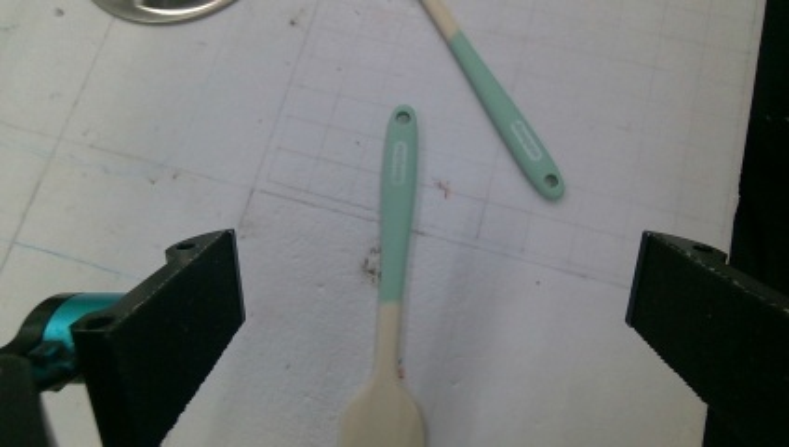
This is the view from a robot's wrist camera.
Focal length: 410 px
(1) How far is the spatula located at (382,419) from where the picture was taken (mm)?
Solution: 197
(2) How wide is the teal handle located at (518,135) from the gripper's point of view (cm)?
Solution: 1.6
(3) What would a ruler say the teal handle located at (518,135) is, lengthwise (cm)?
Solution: 11.0
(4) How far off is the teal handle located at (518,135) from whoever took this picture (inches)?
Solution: 8.4
